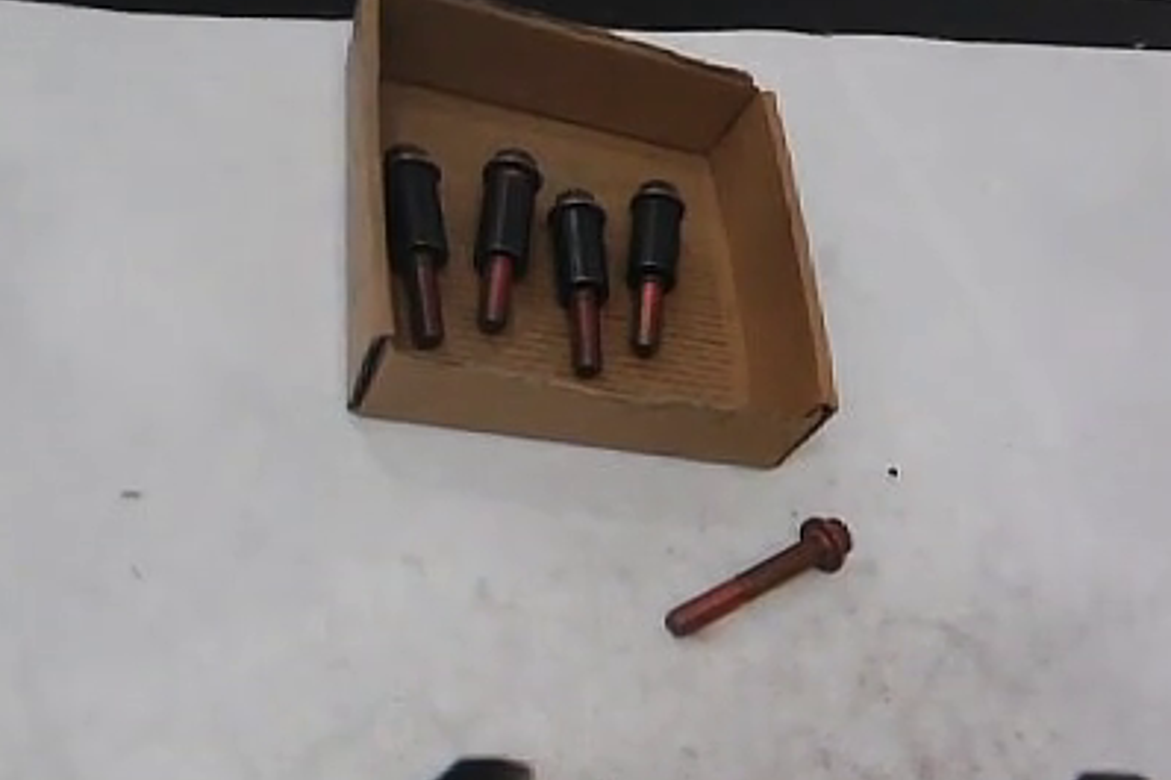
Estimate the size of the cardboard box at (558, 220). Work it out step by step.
True size ≈ 15.7 cm
Edges: (349, 193), (807, 253)
Size in pixels = √((807 - 349)² + (253 - 193)²) = 462 px
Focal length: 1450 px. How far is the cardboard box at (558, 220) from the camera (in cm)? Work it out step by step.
Depth = focal length · true size / size in pixels = 1450 · 15.7 / 462 = 49.3 cm
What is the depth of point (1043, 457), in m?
0.58
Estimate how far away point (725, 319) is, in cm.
53.7
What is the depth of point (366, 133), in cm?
45.7
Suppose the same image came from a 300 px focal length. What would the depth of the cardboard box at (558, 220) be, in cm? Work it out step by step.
Depth = focal length · true size / size in pixels = 300 · 15.7 / 462 = 10.2 cm
